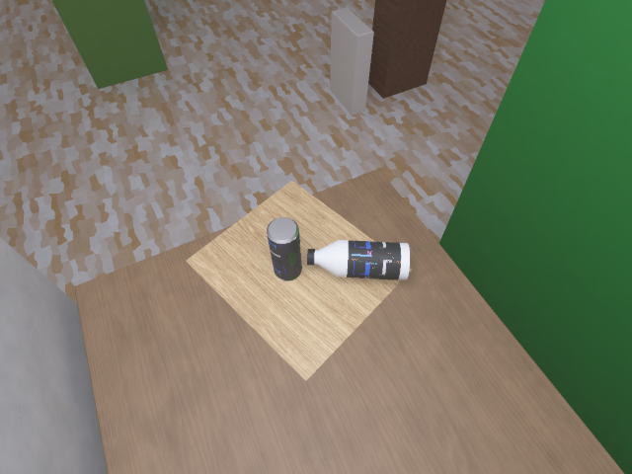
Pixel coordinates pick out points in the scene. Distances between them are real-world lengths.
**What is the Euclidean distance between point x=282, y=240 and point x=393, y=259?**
19.9 cm.

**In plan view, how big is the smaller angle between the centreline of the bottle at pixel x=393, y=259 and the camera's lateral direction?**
4 degrees.

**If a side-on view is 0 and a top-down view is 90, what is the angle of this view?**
56 degrees.

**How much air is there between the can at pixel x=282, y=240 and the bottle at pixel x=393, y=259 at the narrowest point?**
1.1 cm.

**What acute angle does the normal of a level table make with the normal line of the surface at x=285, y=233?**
1 degree.

